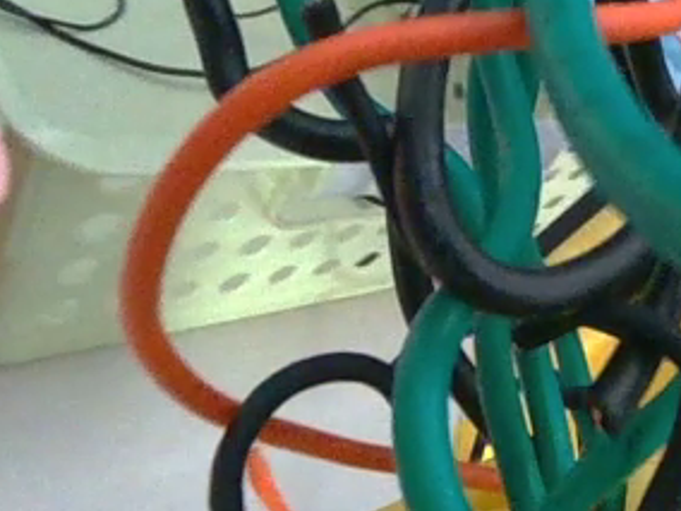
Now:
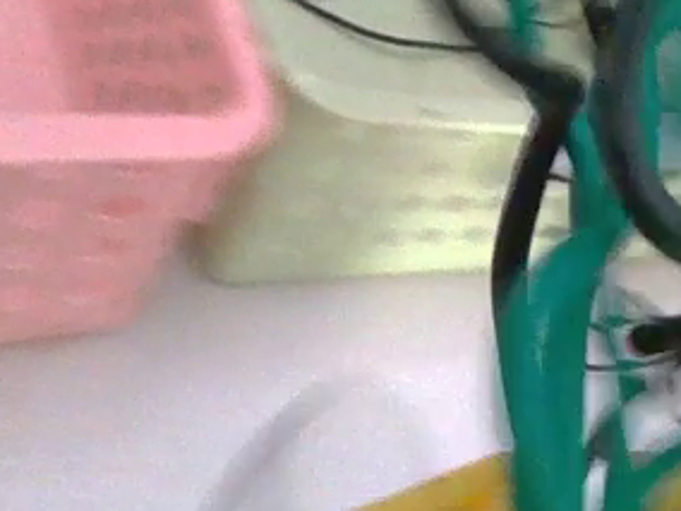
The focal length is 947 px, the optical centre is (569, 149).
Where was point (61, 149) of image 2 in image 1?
out of view
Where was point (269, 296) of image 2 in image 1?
[52, 373]
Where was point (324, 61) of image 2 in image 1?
[102, 102]
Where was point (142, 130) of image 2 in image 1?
out of view
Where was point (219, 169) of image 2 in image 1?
out of view
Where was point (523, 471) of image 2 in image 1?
on the gripper
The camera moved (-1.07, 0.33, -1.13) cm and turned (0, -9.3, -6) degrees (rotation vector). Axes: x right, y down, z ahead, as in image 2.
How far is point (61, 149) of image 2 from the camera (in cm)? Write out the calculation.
Same point in image 1: out of view, so can't triangulate
Depth by eye ≈ 15.6 cm
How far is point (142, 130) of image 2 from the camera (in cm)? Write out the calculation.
Same point in image 1: out of view, so can't triangulate
Depth by eye ≈ 16.7 cm
